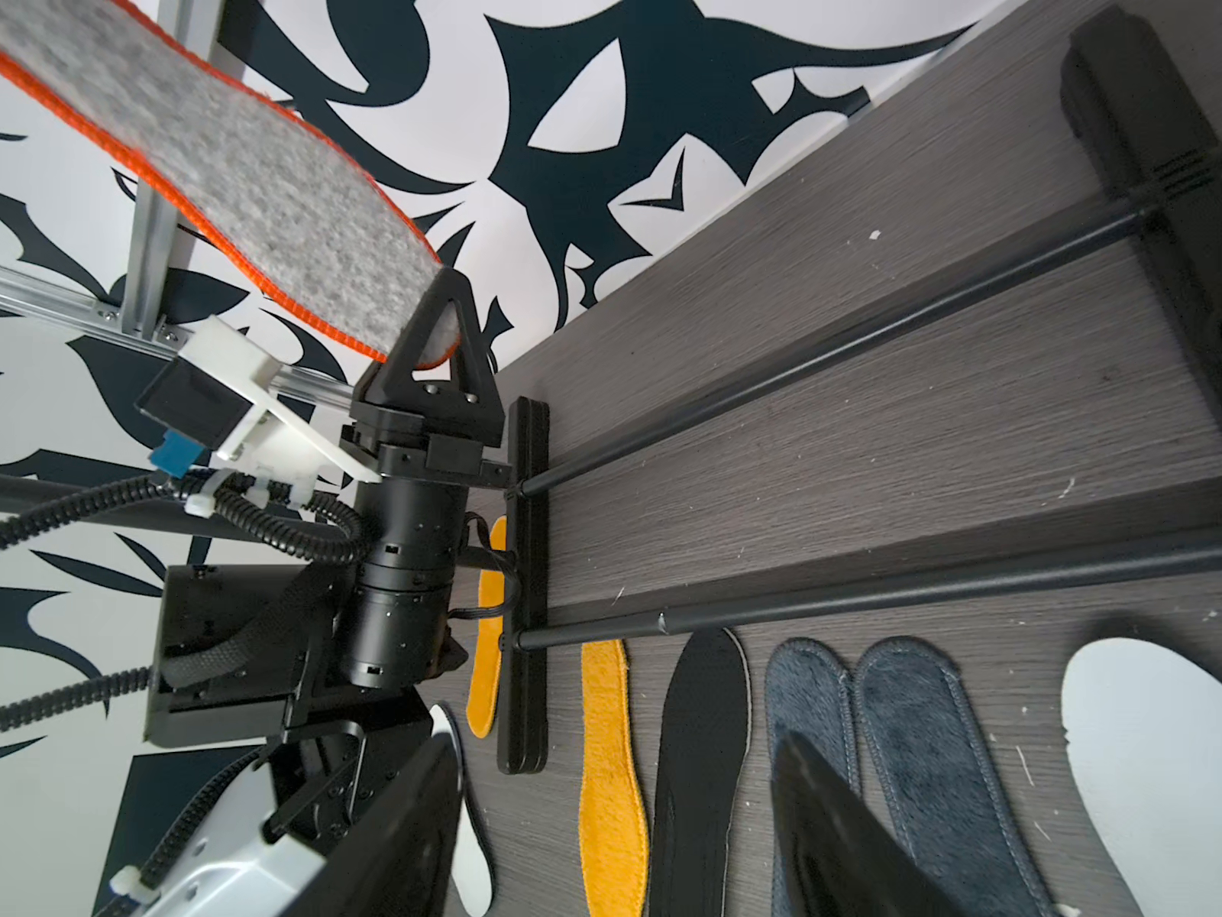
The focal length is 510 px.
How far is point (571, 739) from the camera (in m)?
0.499
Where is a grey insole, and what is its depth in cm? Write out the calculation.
Location: (237, 182)
Opposite edges: (148, 183), (230, 79)
Apparent size = √((230 - 148)² + (183 - 79)²) = 132 px
Real size ≈ 5.3 cm
Distance = focal length × real size / apparent size = 510 × 5.3 / 132 = 20.5 cm
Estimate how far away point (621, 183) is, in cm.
50.0
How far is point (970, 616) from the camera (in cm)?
29.1
